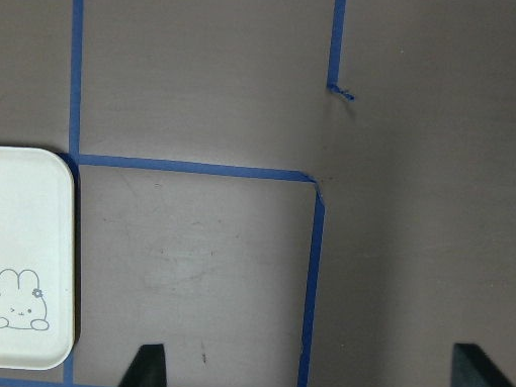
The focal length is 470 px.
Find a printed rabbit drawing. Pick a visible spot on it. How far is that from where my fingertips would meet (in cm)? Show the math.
Where the fingertips would meet: pixel (313, 352), depth ~ 16.0 cm
Printed rabbit drawing: pixel (18, 306), depth ~ 47.3 cm
Ahead = object depth - fingertip depth = 47.3 - 16.0 = 31.3 cm
Right of the fingertips ~ -27.3 cm
Down from the fingertips ~ 6.6 cm
Distance = sqrt(ahead**2 + right**2 + down**2) = sqrt(31.3**2 + (-27.3)**2 + 6.6**2) = 42.1 cm
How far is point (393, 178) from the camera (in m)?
0.454
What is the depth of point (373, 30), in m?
0.435
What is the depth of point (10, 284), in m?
0.470
